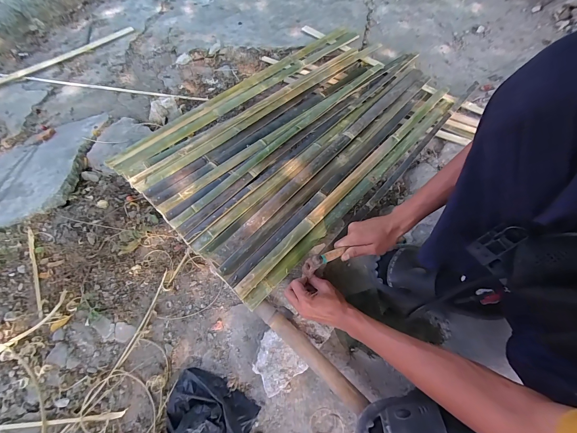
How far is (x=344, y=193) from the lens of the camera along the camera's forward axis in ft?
2.206

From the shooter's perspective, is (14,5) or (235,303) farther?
(14,5)

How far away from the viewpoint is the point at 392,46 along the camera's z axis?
3.475 ft

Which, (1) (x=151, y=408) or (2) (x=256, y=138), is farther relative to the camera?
(2) (x=256, y=138)

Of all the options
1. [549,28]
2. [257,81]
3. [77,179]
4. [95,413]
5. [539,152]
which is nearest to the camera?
[539,152]

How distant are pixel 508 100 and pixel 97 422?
32.85 inches

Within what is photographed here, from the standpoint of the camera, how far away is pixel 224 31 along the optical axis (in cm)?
116.7

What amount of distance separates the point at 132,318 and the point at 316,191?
1.744ft

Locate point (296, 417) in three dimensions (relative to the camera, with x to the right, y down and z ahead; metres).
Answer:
(0.015, 0.403, 0.528)

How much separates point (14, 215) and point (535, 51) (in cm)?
176.8

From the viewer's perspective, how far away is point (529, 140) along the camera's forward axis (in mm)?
265

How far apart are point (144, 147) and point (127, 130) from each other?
0.619ft

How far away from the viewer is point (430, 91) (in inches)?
35.64

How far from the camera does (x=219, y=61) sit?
3.499 feet

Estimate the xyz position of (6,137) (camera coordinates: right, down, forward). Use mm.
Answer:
(-1003, -283, 913)

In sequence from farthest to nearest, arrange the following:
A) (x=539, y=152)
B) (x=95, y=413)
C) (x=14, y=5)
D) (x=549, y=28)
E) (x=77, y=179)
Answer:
1. (x=14, y=5)
2. (x=549, y=28)
3. (x=77, y=179)
4. (x=95, y=413)
5. (x=539, y=152)

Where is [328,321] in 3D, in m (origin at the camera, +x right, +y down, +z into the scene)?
(0.080, 0.208, 0.524)

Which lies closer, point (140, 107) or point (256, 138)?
point (256, 138)

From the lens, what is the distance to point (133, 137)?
32.55 inches

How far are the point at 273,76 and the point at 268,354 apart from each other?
2.835 feet

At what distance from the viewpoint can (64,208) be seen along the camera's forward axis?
0.678m

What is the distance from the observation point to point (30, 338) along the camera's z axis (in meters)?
0.553

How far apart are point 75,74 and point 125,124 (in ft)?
1.830
